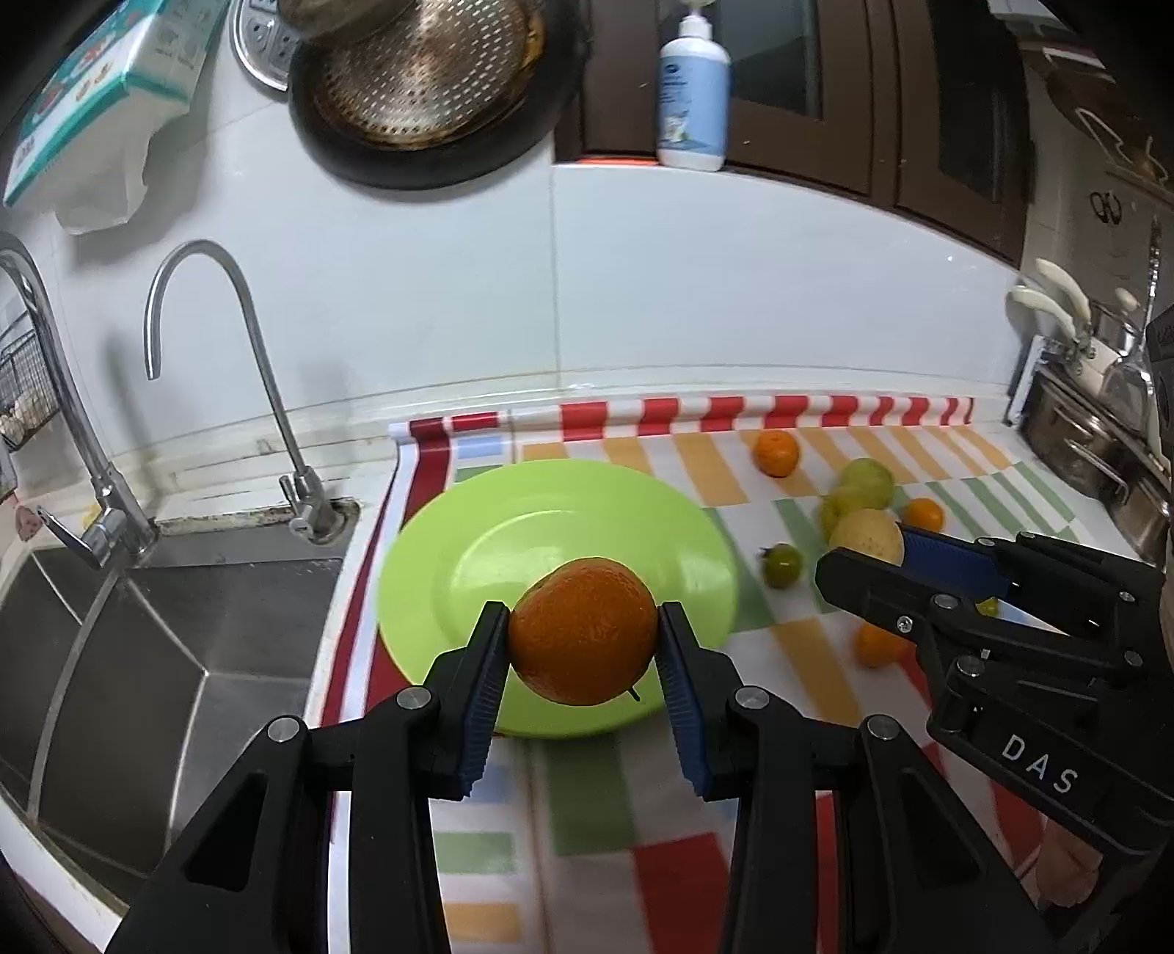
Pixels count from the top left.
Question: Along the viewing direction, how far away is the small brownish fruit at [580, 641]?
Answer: Seen from the camera, the small brownish fruit at [580, 641] lies at a depth of 10.0 cm.

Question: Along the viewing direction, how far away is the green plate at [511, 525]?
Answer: Seen from the camera, the green plate at [511, 525] lies at a depth of 32.0 cm.

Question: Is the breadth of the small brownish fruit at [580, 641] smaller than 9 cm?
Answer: yes

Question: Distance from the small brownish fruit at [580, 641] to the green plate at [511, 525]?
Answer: The distance of the green plate at [511, 525] from the small brownish fruit at [580, 641] is about 22.6 cm.

